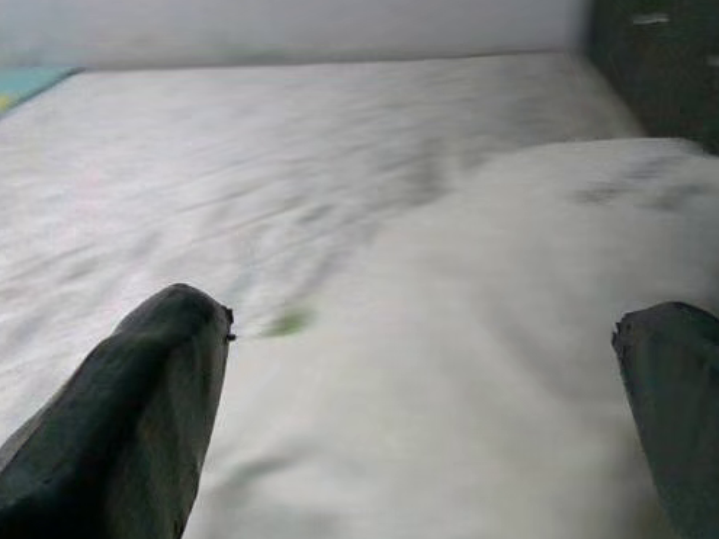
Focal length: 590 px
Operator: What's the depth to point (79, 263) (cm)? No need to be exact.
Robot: approx. 74 cm
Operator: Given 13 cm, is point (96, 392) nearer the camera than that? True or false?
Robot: true
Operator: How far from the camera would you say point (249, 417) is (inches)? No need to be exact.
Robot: approx. 14 in
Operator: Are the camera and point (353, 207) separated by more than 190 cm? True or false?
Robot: false
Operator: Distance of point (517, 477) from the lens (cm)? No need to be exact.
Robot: approx. 27 cm
